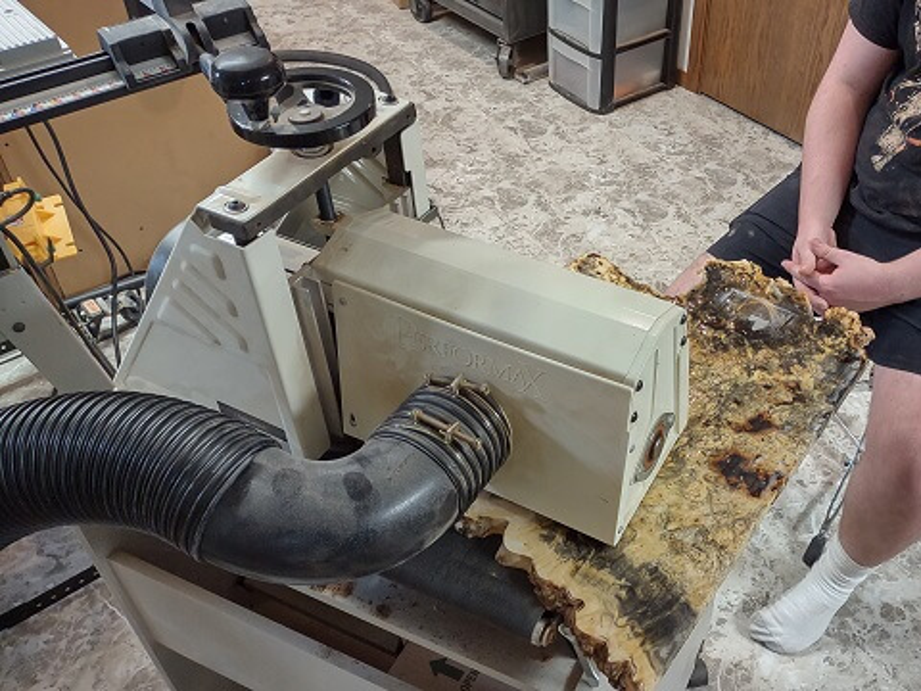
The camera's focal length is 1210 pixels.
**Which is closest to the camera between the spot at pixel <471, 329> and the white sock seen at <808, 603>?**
the spot at pixel <471, 329>

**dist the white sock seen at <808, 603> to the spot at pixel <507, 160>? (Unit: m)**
1.43 metres

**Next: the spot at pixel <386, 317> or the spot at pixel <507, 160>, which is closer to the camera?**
the spot at pixel <386, 317>

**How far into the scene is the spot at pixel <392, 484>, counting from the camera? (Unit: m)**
1.16 metres

